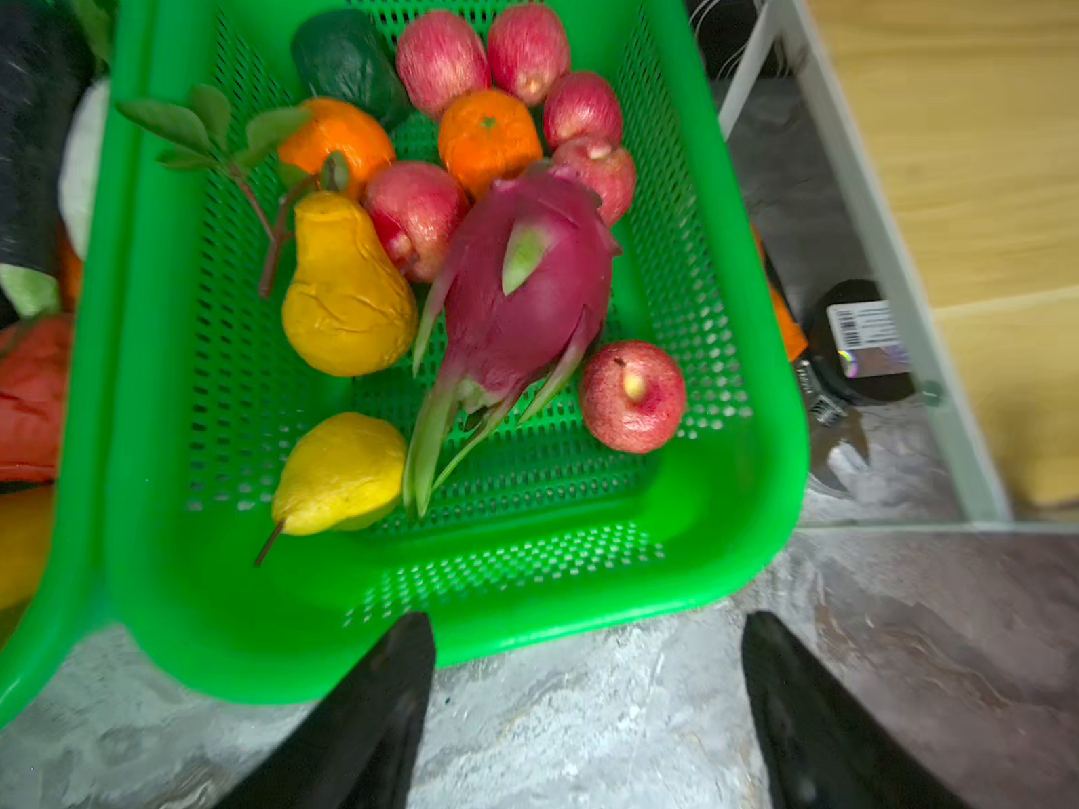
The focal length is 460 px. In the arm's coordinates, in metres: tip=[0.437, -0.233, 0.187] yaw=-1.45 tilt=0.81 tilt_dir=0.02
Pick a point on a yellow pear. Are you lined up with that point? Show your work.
Yellow pear: pixel (351, 306)
Where the gripper would land if it went straight down: (564, 605)
Error right in the picture ≈ -0.103 m
Error up in the picture ≈ 0.123 m
Picture right, in the arm's axes = (cos(yaw), sin(yaw)) = (cos(-1.45), sin(-1.45)) = (0.121, -0.993)
Picture up, in the arm's axes = (-sin(yaw), cos(yaw)) = (0.993, 0.121)
Move = error right * picture right + error up * picture up = -0.103 * (0.121, -0.993) + 0.123 * (0.993, 0.121) = (0.110, 0.117) m
New position = tip + move = (0.437, -0.233) + (0.110, 0.117) = (0.547, -0.116) m
Distance to move = sqrt(0.110^2 + 0.117^2) = 0.161 m
Lined up (within 0.02 m)? 0.161 >= 0.02, so no
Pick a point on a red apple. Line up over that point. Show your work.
Red apple: pixel (631, 385)
Where the gripper would land if it went straight down: (564, 605)
Error right in the picture ≈ 0.036 m
Error up in the picture ≈ 0.094 m
Picture right, in the arm's axes = (cos(yaw), sin(yaw)) = (cos(-1.45), sin(-1.45)) = (0.121, -0.993)
Picture up, in the arm's axes = (-sin(yaw), cos(yaw)) = (0.993, 0.121)
Move = error right * picture right + error up * picture up = 0.036 * (0.121, -0.993) + 0.094 * (0.993, 0.121) = (0.098, -0.024) m
New position = tip + move = (0.437, -0.233) + (0.098, -0.024) = (0.535, -0.257) m
Distance to move = sqrt(0.098^2 + (-0.024)^2) = 0.101 m
Lined up before moving (within 0.02 m)? 0.101 >= 0.02, so no
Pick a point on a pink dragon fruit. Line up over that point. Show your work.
Pink dragon fruit: pixel (523, 286)
Where the gripper would land if it went straight down: (564, 605)
Error right in the picture ≈ -0.020 m
Error up in the picture ≈ 0.125 m
Picture right, in the arm's axes = (cos(yaw), sin(yaw)) = (cos(-1.45), sin(-1.45)) = (0.121, -0.993)
Picture up, in the arm's axes = (-sin(yaw), cos(yaw)) = (0.993, 0.121)
Move = error right * picture right + error up * picture up = -0.020 * (0.121, -0.993) + 0.125 * (0.993, 0.121) = (0.122, 0.035) m
New position = tip + move = (0.437, -0.233) + (0.122, 0.035) = (0.559, -0.198) m
Distance to move = sqrt(0.122^2 + 0.035^2) = 0.127 m
Lined up before moving (within 0.02 m)? 0.127 >= 0.02, so no
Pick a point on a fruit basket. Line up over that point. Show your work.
Fruit basket: pixel (220, 413)
Where the gripper would land if it went straight down: (564, 605)
Error right in the picture ≈ -0.146 m
Error up in the picture ≈ 0.070 m
Picture right, in the arm's axes = (cos(yaw), sin(yaw)) = (cos(-1.45), sin(-1.45)) = (0.121, -0.993)
Picture up, in the arm's axes = (-sin(yaw), cos(yaw)) = (0.993, 0.121)
Move = error right * picture right + error up * picture up = -0.146 * (0.121, -0.993) + 0.070 * (0.993, 0.121) = (0.052, 0.153) m
New position = tip + move = (0.437, -0.233) + (0.052, 0.153) = (0.489, -0.080) m
Distance to move = sqrt(0.052^2 + 0.153^2) = 0.162 m
Lined up before moving (within 0.02 m)? 0.162 >= 0.02, so no
